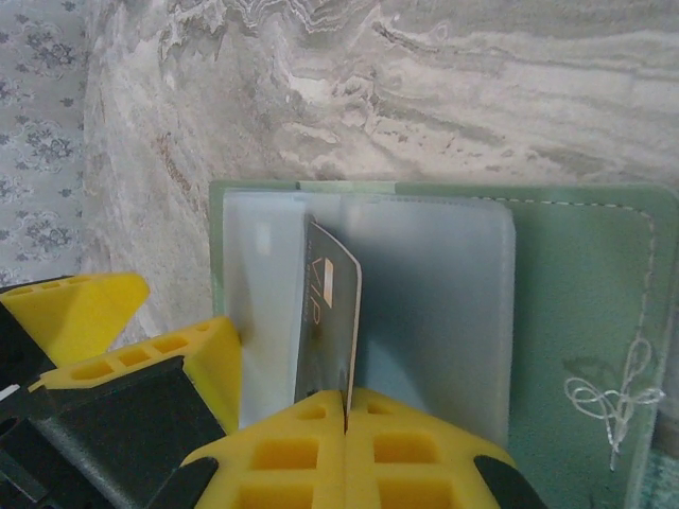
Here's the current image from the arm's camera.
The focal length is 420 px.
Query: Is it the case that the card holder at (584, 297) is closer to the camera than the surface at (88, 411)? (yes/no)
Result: yes
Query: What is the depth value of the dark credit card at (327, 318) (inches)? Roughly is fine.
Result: 4 in
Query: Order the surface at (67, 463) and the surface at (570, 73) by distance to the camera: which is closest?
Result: the surface at (570, 73)
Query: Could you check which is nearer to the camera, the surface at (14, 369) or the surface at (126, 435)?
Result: the surface at (126, 435)
